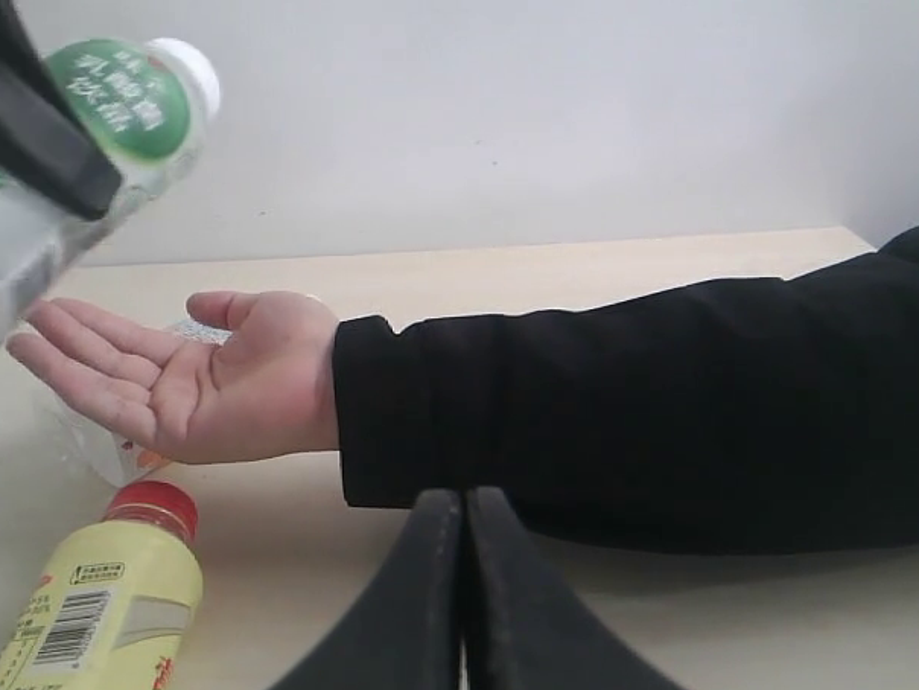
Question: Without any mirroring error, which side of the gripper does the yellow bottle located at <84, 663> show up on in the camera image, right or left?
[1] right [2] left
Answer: [2]

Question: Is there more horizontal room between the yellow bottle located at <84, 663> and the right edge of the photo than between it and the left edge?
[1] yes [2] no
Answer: [1]

